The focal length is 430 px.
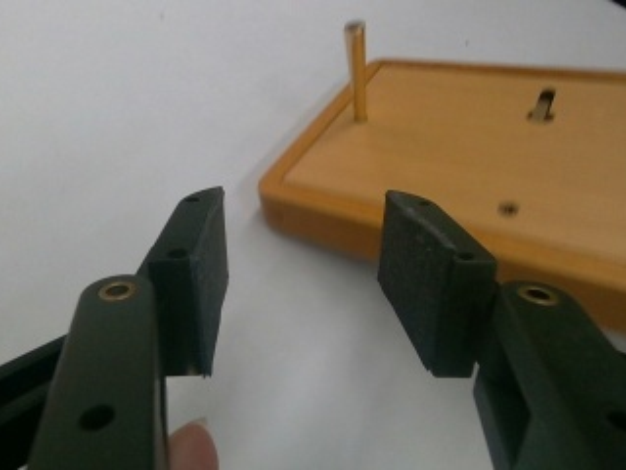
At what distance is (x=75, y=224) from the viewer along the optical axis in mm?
153

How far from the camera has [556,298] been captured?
0.07 m

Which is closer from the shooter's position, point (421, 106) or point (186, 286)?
point (186, 286)

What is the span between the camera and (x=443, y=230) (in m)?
0.08

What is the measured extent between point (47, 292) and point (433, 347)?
0.415ft

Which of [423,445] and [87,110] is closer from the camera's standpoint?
[423,445]

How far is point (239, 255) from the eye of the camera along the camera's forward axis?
0.545 ft

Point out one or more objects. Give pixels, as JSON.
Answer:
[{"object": "board", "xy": [488, 167]}]

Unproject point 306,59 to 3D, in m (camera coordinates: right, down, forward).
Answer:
(-0.004, -0.100, 0.244)

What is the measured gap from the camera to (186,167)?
0.595 feet

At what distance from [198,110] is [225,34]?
6.6 centimetres

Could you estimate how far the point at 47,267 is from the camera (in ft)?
0.47

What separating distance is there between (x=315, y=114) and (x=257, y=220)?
75 millimetres

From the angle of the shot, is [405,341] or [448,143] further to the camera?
[448,143]

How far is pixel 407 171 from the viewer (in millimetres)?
185

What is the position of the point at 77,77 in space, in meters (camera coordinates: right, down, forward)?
(-0.111, -0.075, 0.191)

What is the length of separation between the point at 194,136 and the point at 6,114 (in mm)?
79

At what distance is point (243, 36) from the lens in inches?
9.47
